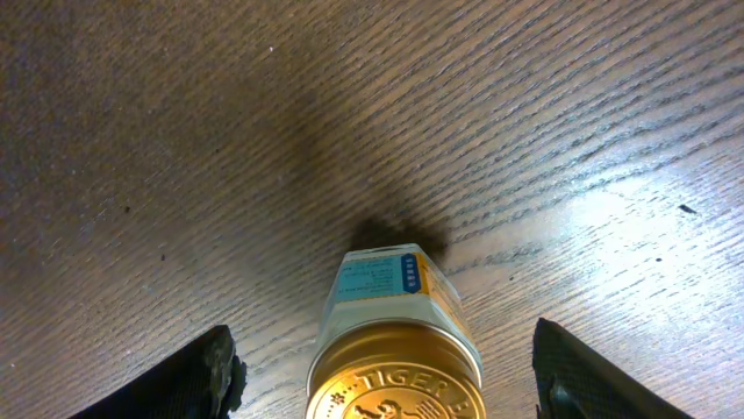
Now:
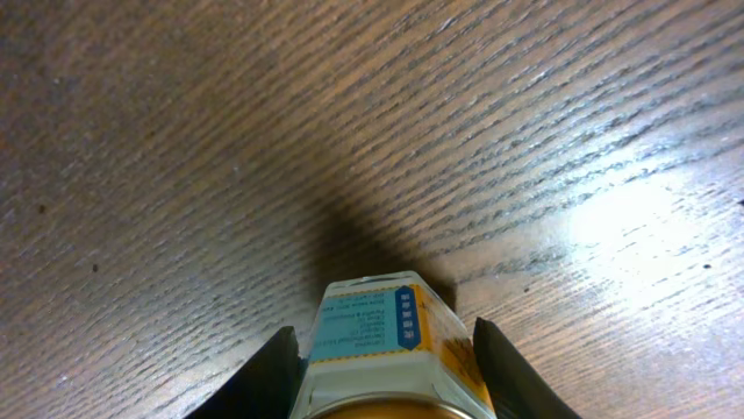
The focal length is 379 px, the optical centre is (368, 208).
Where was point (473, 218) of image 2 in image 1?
[466, 218]
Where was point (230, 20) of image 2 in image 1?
[282, 67]
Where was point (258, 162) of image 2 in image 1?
[297, 173]
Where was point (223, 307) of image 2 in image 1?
[263, 292]
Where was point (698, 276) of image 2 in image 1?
[652, 268]
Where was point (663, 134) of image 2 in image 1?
[613, 152]
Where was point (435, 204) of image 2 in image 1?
[435, 206]
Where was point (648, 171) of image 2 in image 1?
[604, 181]
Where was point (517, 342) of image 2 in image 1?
[506, 324]
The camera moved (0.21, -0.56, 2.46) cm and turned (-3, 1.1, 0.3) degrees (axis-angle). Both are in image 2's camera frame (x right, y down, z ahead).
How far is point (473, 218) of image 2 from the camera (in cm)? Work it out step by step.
In image 1: (466, 218)
Lens distortion: small
Corrected for the turn = (466, 218) rotated by (3, -1.1, -0.3) degrees = (458, 198)
Parallax in y = 198 - 218 = -20 px
Pixels from centre = 198 - 208 = -10 px
Depth = (focal length * move down - pixels from centre * move ahead) / parallax = (379 * (-0.56) - (-10) * 2.46) / (-20) = (-212.24 - (-24.6)) / (-20) = -187.64 / (-20) = 9.4 cm
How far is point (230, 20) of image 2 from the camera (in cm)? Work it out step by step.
In image 1: (282, 67)
Lens distortion: small
Corrected for the turn = (282, 67) rotated by (3, -1.1, -0.3) degrees = (272, 44)
Parallax in x = 272 - 230 = 42 px
Pixels from centre = 272 - 368 = -96 px
Depth = (focal length * move right - pixels from centre * move ahead) / parallax = (379 * 0.21 - (-96) * 2.46) / 42 = (79.59 - (-236.16)) / 42 = 315.75 / 42 = 7.5 cm
